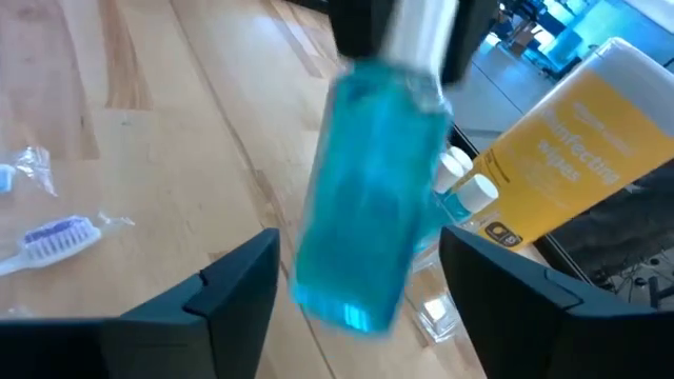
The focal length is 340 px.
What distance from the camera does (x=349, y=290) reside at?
0.293ft

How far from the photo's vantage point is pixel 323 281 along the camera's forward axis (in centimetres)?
9.0

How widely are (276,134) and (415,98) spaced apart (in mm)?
252

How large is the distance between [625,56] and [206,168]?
32.4 cm

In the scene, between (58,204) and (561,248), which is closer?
(58,204)

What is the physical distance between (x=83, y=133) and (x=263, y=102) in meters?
0.160

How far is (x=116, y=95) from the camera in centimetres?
25.1

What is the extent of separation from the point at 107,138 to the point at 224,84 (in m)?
0.128

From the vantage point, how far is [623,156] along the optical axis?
0.266 m

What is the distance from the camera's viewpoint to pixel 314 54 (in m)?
0.473

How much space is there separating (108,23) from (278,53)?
0.180 metres

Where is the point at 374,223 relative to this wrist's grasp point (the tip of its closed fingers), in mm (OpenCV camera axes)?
(-1, -9, -24)

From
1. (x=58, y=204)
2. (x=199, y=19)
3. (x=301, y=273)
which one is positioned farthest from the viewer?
(x=199, y=19)

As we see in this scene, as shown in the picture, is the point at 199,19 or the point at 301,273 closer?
the point at 301,273

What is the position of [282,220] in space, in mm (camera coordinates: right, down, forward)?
(-39, 26, 258)

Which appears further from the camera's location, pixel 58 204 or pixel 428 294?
pixel 428 294

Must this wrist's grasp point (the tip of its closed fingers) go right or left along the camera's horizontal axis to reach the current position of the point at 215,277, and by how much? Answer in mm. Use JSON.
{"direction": "left", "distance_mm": 35}

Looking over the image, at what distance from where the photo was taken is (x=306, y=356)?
20.3cm

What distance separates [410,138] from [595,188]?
29.1 cm

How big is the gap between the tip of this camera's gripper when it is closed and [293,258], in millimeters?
143

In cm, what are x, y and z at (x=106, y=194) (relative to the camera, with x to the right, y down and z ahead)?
(-13.5, 0.5, 20.1)

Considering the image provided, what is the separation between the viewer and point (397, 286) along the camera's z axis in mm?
91

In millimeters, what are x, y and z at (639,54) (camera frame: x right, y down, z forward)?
(225, -97, 251)

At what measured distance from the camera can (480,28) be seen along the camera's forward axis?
95 mm

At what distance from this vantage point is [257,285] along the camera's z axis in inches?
3.18

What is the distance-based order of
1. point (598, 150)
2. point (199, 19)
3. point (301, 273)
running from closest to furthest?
point (301, 273) → point (598, 150) → point (199, 19)

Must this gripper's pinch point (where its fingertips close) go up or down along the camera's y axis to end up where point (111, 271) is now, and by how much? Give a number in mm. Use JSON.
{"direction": "down", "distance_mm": 26}
